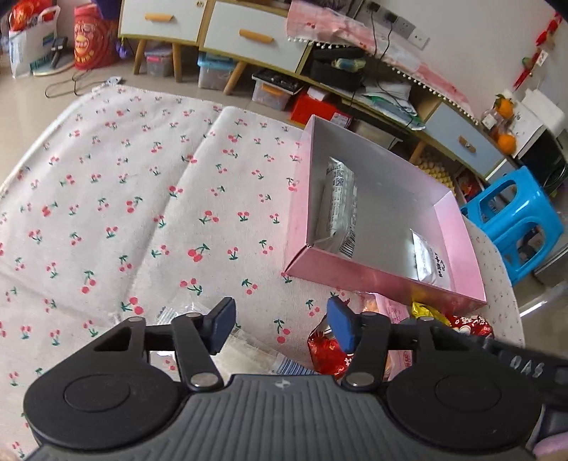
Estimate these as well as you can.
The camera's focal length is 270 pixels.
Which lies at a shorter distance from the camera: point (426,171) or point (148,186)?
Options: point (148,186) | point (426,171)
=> point (148,186)
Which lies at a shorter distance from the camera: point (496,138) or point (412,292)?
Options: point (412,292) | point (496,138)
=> point (412,292)
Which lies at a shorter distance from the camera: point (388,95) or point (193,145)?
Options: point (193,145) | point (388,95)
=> point (193,145)
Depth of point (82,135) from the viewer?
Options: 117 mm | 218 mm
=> 218 mm
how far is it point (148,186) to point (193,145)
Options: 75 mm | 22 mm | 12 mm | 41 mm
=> 75 mm
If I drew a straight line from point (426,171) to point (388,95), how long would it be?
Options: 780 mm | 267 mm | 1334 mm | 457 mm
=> 457 mm
